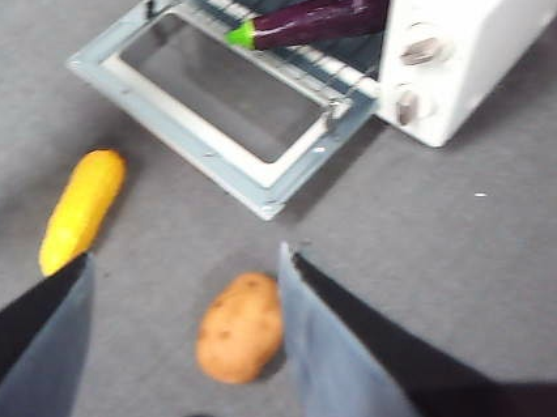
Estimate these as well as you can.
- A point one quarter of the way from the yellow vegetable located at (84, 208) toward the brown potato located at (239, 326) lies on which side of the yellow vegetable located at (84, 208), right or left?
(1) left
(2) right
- 2
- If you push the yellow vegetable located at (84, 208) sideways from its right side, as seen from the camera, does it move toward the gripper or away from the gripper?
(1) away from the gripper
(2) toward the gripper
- 1
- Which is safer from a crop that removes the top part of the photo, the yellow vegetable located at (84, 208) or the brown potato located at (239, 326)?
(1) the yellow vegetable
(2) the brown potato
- 2
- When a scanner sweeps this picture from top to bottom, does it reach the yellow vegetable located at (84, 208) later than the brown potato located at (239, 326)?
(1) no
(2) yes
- 1
